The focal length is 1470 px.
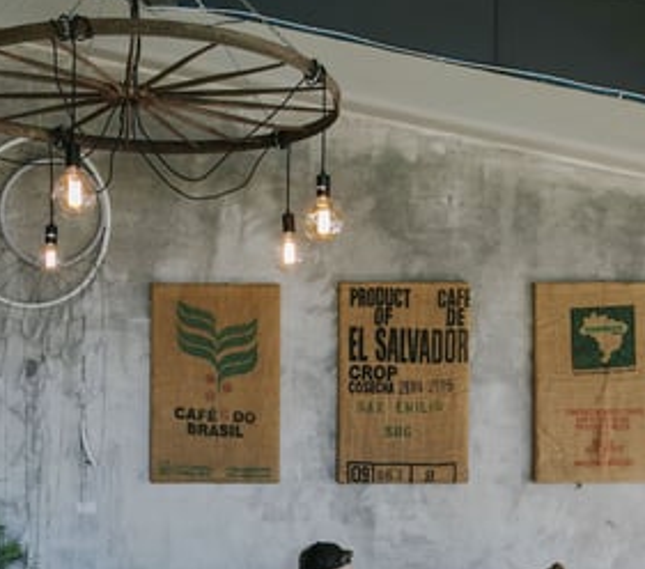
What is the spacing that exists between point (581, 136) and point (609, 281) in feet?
2.24

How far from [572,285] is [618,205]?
0.44 m

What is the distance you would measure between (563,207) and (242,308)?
5.20 ft

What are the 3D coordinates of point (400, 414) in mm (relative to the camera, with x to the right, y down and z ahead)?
(366, 608, 6894)

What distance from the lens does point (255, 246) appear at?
7.00 metres

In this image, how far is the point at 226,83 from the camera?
6909 millimetres

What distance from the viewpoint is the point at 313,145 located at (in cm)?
708

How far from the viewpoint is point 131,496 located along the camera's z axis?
6812 mm

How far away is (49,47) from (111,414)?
171 cm

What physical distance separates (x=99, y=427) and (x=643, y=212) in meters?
2.75

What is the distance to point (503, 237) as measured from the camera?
7031mm

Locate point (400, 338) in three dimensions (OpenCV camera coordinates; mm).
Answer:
(365, 255, 6933)

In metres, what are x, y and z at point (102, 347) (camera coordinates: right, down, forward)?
(-1.04, 0.30, 6.90)

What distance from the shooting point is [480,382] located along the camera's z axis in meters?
6.94

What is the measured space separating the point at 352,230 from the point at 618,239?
125 cm

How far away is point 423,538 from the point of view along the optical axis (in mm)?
6846

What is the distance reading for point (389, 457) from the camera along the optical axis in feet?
22.6

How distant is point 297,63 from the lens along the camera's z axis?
4.92 metres
